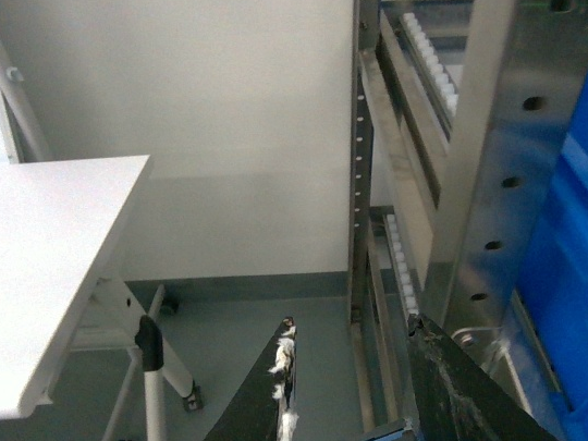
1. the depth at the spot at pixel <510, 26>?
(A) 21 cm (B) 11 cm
A
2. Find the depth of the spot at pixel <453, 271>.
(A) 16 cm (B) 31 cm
B
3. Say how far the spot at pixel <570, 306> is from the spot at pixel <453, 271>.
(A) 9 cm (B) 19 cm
A
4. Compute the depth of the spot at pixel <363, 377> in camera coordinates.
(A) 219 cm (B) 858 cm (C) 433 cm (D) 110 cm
D
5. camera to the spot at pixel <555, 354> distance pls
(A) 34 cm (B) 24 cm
A
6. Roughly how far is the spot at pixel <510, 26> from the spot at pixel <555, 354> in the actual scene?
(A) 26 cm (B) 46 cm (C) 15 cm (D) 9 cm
A
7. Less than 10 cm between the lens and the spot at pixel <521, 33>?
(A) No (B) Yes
A
